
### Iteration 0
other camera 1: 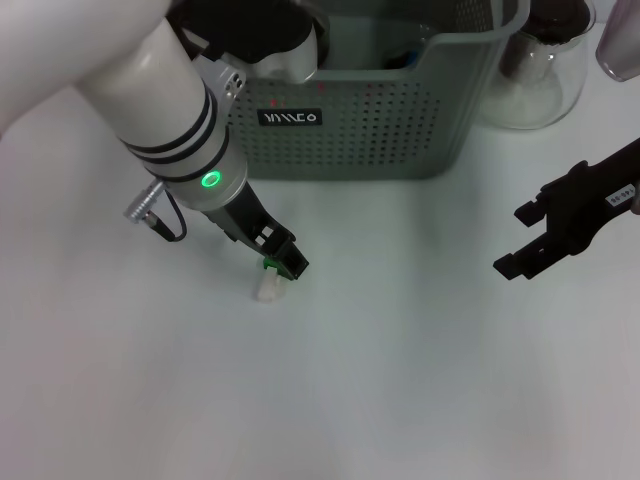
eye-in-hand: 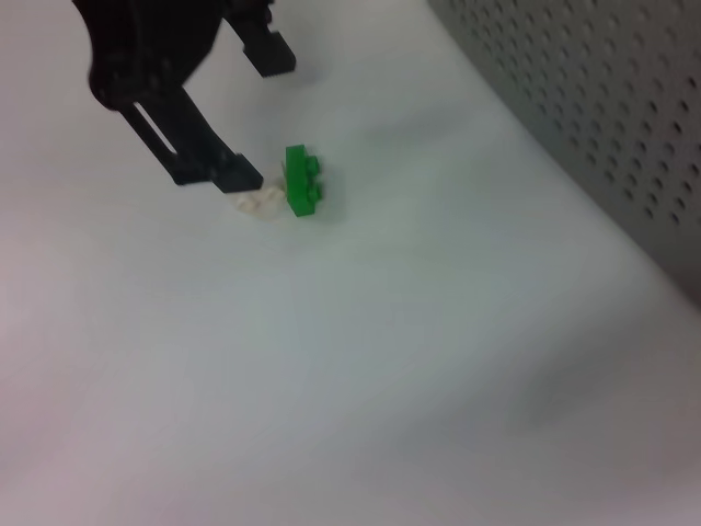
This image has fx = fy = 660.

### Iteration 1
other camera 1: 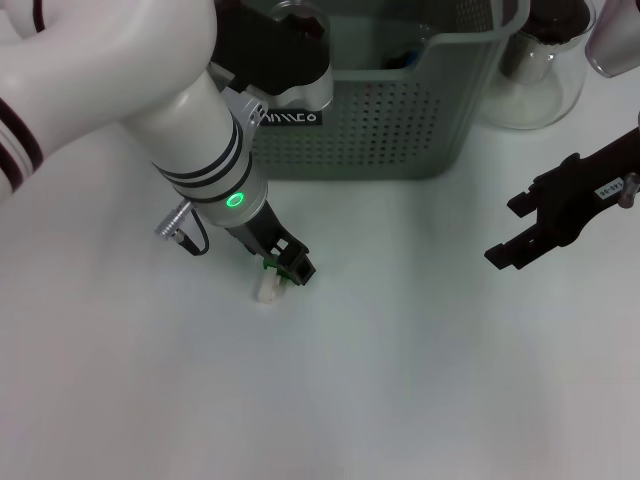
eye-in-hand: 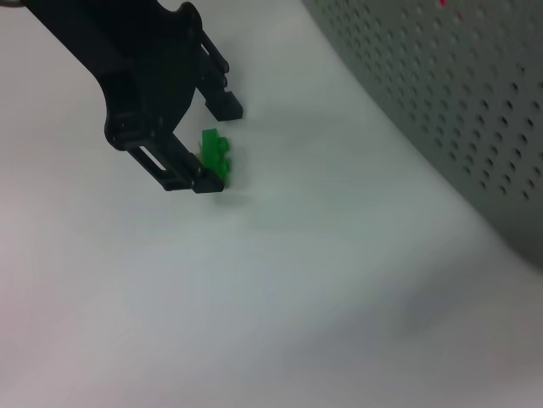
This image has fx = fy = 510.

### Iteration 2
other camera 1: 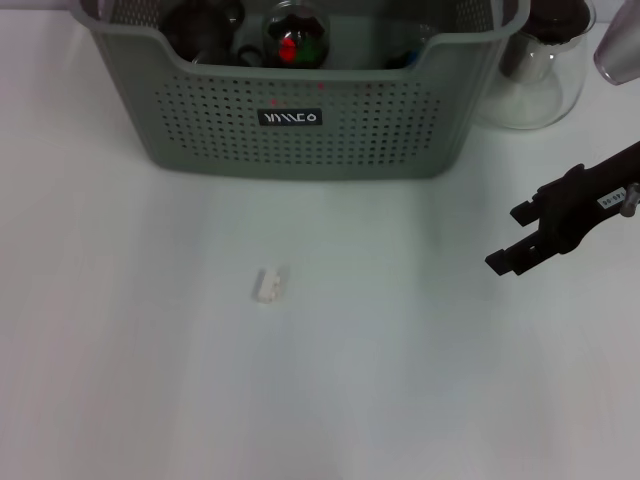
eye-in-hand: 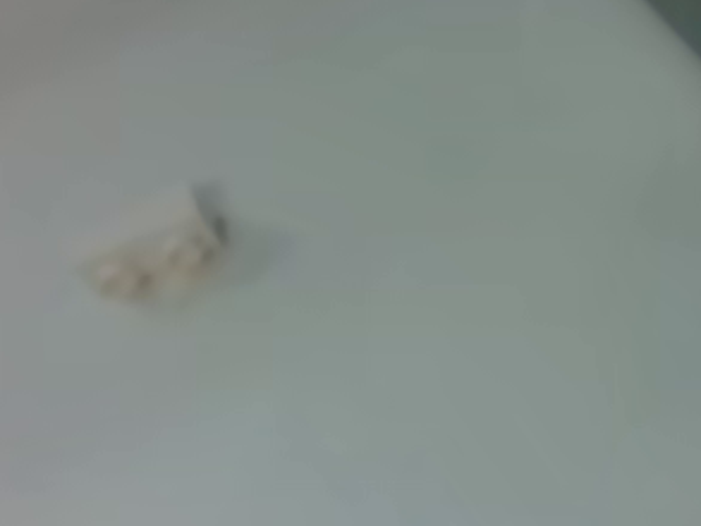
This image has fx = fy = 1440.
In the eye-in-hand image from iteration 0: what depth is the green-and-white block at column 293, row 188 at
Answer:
0.313 metres from the camera.
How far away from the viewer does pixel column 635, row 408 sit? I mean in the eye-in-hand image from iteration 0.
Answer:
Maybe 0.252 metres.
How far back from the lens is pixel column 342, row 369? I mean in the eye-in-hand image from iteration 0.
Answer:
0.287 metres.
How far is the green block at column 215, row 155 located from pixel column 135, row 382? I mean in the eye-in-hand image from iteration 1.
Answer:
Straight line: 0.134 metres.
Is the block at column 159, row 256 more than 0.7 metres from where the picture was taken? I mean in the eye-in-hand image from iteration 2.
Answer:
Nope
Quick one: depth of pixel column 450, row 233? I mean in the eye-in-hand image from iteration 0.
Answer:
That's 0.302 metres.
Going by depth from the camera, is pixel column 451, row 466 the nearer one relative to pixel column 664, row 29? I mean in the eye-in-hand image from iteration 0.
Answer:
Nope
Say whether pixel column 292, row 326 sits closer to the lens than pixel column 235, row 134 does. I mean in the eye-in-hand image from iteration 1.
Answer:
Yep
